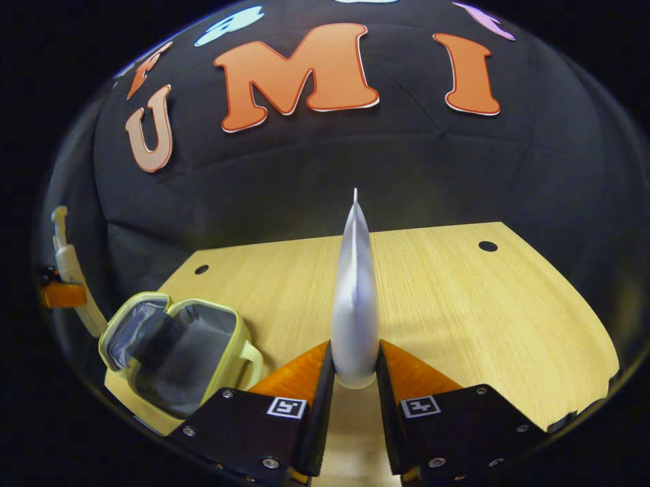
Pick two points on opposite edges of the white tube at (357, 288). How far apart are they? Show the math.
Actual size: about 2.1 cm
Edge pixels: (336, 288), (376, 288)
Size in the image = 376 - 336 = 40 px
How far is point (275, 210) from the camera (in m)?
0.563
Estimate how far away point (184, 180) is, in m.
0.458
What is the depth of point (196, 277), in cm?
54.3
